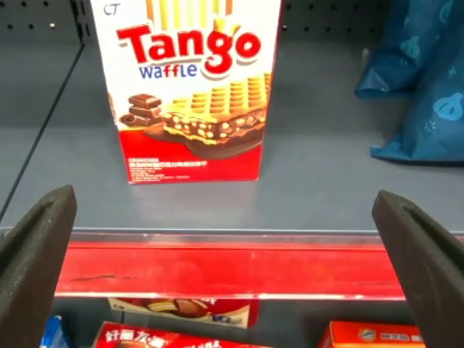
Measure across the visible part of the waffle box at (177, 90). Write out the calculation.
Physical span ≈ 9.3 cm
Edge pixels: (109, 90), (270, 90)
Span in pixels = 270 - 109 = 161 px
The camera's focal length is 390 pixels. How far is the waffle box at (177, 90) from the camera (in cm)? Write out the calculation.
Depth = focal length × physical span / span in pixels = 390 × 9.3 / 161 = 22.5 cm
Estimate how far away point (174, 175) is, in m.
0.27
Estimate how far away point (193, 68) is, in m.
0.22
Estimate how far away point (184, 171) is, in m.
0.27
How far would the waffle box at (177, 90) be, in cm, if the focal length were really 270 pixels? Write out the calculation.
Depth = focal length × physical span / span in pixels = 270 × 9.3 / 161 = 15.6 cm
